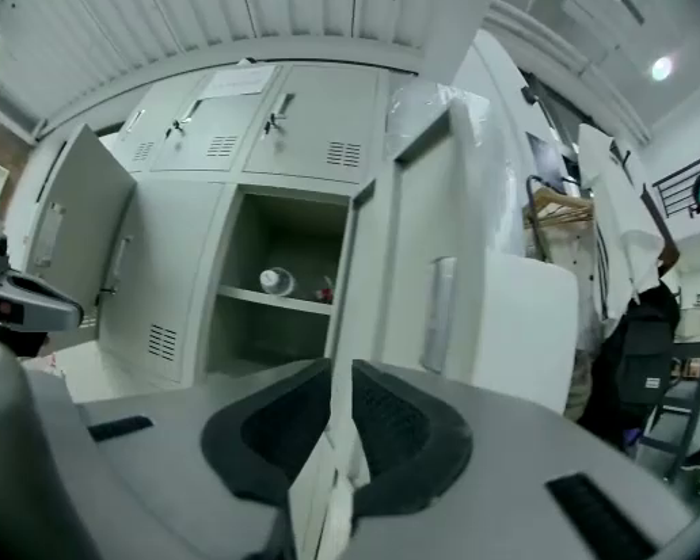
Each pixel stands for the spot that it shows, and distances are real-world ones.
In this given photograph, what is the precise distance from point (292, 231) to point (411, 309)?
549 millimetres

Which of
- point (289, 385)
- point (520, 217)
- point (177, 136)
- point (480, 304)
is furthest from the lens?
point (520, 217)

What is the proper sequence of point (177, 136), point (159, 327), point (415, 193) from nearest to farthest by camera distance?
point (415, 193) < point (159, 327) < point (177, 136)

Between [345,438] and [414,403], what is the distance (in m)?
0.236

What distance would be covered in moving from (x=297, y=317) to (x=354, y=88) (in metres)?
0.751

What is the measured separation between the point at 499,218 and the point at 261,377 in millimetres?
627

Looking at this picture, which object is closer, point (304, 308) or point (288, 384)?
point (288, 384)

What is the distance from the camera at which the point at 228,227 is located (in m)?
0.365

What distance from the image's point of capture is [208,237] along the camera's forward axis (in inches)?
13.67

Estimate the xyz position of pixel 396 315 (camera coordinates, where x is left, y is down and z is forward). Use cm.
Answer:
(-4.9, 3.7, 21.3)

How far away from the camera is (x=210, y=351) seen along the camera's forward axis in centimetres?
37.7

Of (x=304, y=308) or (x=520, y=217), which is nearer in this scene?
(x=304, y=308)

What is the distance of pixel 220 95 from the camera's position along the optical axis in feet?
1.272

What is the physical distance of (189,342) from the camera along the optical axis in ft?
1.064

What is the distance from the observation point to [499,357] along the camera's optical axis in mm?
297

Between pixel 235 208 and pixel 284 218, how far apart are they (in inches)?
6.69

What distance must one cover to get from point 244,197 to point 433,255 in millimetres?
407

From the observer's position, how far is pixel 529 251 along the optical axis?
68.6 centimetres

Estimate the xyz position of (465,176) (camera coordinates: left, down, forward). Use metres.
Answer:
(-0.099, -0.084, 0.146)

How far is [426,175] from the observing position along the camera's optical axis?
0.648ft

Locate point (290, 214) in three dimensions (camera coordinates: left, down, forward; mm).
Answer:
(152, -166, 495)

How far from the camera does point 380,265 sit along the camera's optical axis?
0.804 feet

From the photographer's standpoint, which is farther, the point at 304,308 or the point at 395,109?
the point at 395,109
